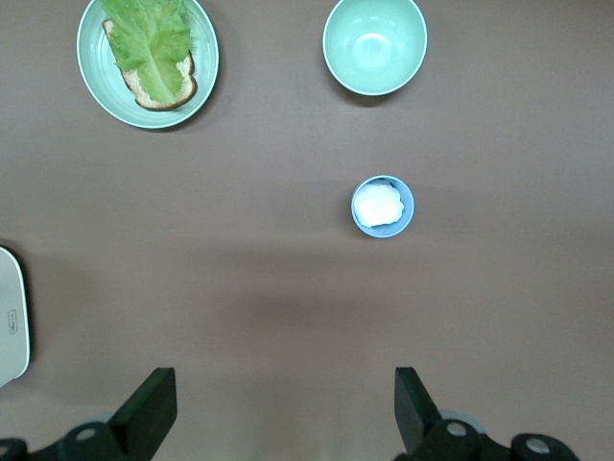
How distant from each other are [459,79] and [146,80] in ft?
1.46

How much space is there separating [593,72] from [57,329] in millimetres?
927

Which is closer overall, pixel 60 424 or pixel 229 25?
pixel 229 25

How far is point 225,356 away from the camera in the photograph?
622mm

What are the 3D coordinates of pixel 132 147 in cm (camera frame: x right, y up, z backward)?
(-27.1, 13.3, -56.6)

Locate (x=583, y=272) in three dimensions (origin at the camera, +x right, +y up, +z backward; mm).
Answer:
(433, -59, -583)

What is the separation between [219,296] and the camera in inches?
23.76

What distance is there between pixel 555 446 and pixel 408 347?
544 mm

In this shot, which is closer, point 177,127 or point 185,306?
point 177,127

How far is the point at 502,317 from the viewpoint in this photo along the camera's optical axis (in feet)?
1.97

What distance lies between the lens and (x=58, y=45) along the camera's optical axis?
543mm

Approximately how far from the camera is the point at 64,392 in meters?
0.64

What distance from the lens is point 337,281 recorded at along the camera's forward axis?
23.42 inches

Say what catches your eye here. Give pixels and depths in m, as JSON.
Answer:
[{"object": "greyer blue cup", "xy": [384, 205], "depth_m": 0.547}]

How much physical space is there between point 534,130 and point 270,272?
45.5 cm

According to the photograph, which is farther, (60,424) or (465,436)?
(60,424)

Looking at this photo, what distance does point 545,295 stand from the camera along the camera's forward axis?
0.59m

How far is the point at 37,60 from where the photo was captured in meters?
0.55
